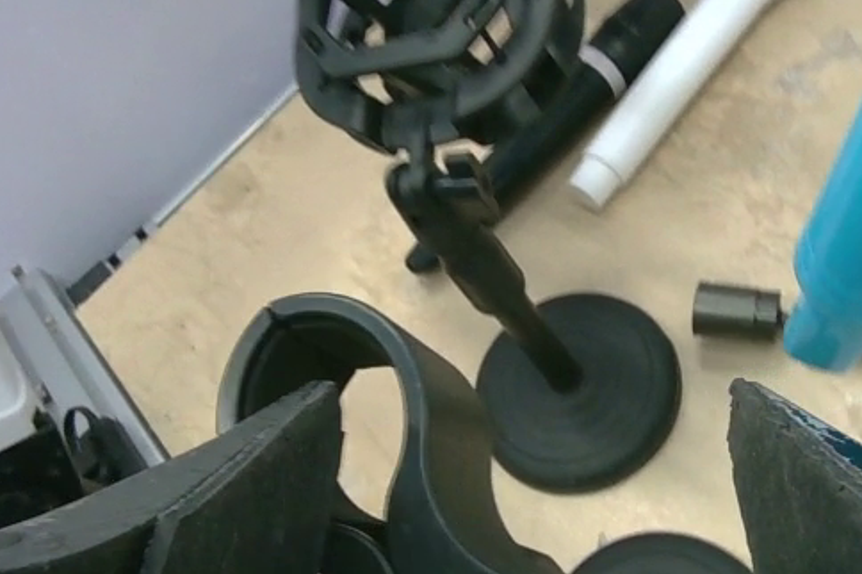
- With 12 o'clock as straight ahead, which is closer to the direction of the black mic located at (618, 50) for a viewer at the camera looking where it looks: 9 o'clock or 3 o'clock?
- 3 o'clock
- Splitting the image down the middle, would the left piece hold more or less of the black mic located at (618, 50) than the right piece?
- less
